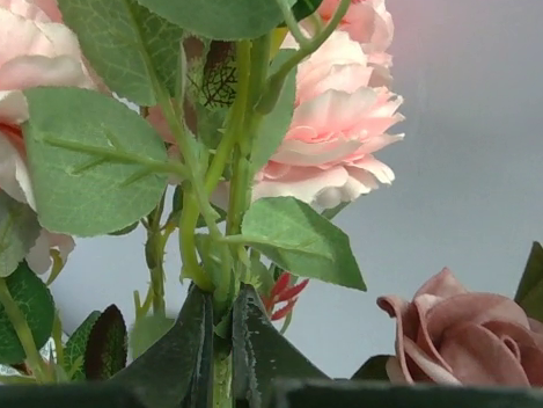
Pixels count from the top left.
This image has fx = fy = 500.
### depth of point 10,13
roughly 10.3 cm

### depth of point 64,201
roughly 11.0 cm

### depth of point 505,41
roughly 20.7 cm

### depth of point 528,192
roughly 22.0 cm

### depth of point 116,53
roughly 11.0 cm

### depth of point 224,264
roughly 12.3 cm

